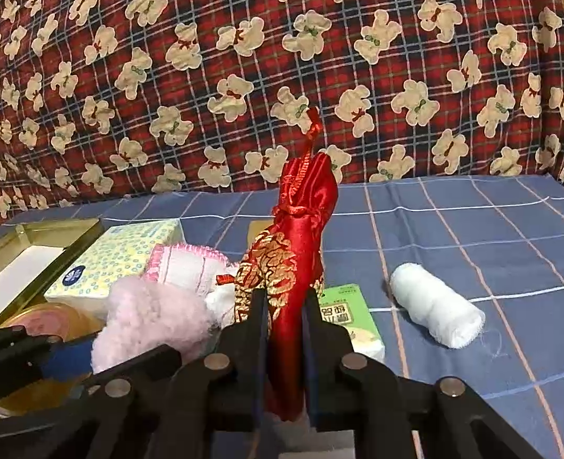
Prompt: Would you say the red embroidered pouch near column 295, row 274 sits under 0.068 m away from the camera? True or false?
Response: false

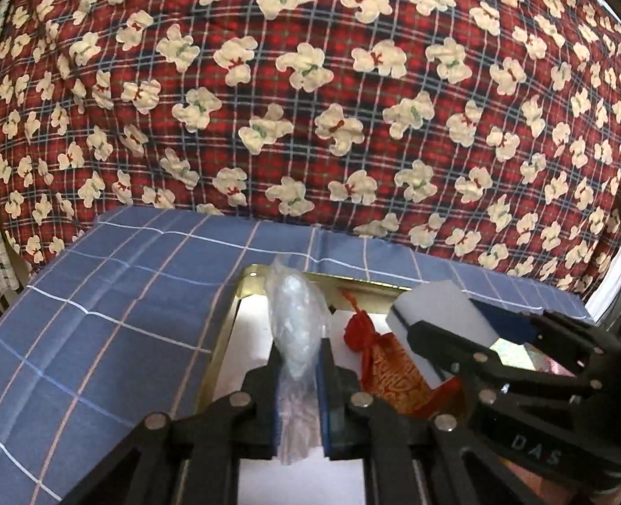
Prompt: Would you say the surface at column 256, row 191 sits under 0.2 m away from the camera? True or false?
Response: false

